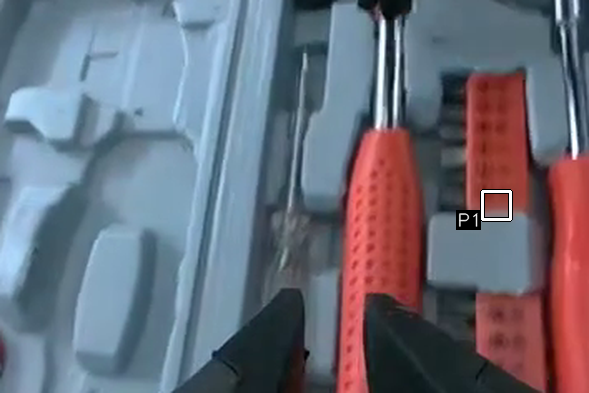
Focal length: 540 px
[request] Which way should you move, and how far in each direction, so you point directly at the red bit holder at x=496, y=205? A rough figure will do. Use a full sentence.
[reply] Depth aside, aligning with the red bit holder at x=496, y=205 needs a move of 55 mm to the right and 5 mm up.
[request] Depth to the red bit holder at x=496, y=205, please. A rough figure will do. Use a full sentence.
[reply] The camera's distance to the red bit holder at x=496, y=205 comes out to 163 mm.
